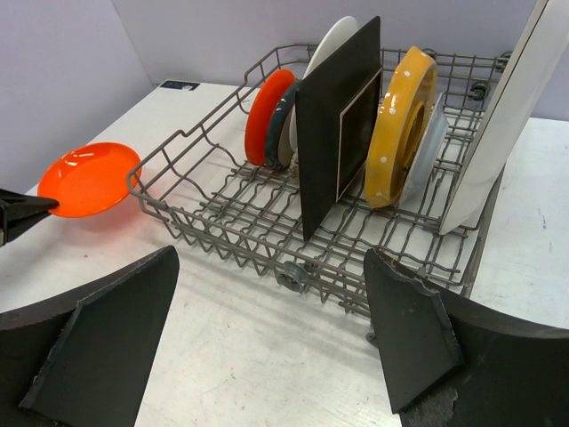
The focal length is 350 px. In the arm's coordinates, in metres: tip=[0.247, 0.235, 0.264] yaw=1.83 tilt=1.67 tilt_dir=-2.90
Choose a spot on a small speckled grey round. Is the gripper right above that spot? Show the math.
Small speckled grey round: at (277, 146)
Spot straight below the gripper: (326, 420)
Error right in the picture ≈ -0.036 m
Error up in the picture ≈ 0.321 m
Picture right, in the arm's axes = (cos(yaw), sin(yaw)) = (cos(1.83), sin(1.83)) = (-0.256, 0.967)
Picture up, in the arm's axes = (-sin(yaw), cos(yaw)) = (-0.967, -0.256)
Move = error right * picture right + error up * picture up = -0.036 * (-0.256, 0.967) + 0.321 * (-0.967, -0.256) = (-0.301, -0.117) m
Goal = tip + move = (0.247, 0.235) + (-0.301, -0.117) = (-0.054, 0.118) m
Distance to move = sqrt((-0.301)^2 + (-0.117)^2) = 0.323 m
Lined up (within 0.02 m)? 0.323 >= 0.02, so no
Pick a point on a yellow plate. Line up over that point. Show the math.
Yellow plate: at (404, 115)
Spot straight below the gripper: (326, 420)
Error right in the picture ≈ 0.111 m
Error up in the picture ≈ 0.226 m
Picture right, in the arm's axes = (cos(yaw), sin(yaw)) = (cos(1.83), sin(1.83)) = (-0.256, 0.967)
Picture up, in the arm's axes = (-sin(yaw), cos(yaw)) = (-0.967, -0.256)
Move = error right * picture right + error up * picture up = 0.111 * (-0.256, 0.967) + 0.226 * (-0.967, -0.256) = (-0.247, 0.049) m
Goal = tip + move = (0.247, 0.235) + (-0.247, 0.049) = (0.000, 0.284) m
Distance to move = sqrt((-0.247)^2 + 0.049^2) = 0.252 m
Already lined up (within 0.02 m)? 0.252 >= 0.02, so no
